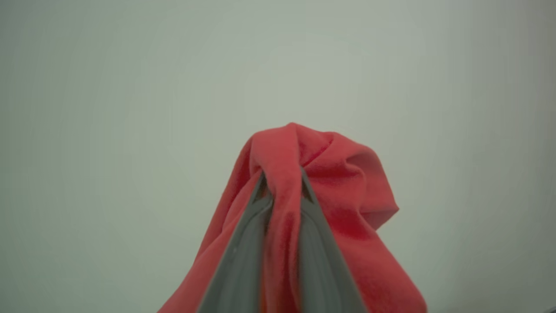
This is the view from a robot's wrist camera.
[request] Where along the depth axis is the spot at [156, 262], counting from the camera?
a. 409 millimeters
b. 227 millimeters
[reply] a. 409 millimeters
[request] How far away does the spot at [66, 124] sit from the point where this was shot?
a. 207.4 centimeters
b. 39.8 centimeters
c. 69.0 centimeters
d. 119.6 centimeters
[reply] b. 39.8 centimeters
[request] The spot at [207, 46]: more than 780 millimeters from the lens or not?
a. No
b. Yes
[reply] a. No
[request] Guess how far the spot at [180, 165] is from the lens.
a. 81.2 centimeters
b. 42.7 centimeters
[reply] b. 42.7 centimeters
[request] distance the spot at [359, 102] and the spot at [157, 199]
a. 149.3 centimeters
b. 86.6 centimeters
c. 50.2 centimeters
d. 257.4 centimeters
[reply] c. 50.2 centimeters
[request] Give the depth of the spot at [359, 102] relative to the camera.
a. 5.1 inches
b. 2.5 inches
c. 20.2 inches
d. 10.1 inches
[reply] c. 20.2 inches
